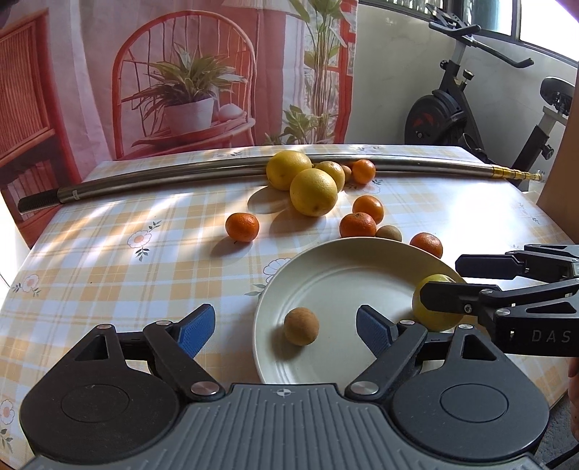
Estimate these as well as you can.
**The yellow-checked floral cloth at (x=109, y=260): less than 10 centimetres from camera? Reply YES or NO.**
NO

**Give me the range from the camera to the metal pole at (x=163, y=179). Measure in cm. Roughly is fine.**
The depth is 36 centimetres.

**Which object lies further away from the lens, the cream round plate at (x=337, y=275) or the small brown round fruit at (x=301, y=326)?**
Probably the cream round plate.

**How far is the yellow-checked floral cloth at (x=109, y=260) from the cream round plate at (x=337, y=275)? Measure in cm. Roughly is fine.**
I get 24 centimetres.

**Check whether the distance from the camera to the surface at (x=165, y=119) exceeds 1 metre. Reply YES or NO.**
NO

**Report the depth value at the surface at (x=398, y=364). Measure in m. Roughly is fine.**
The depth is 0.07 metres.

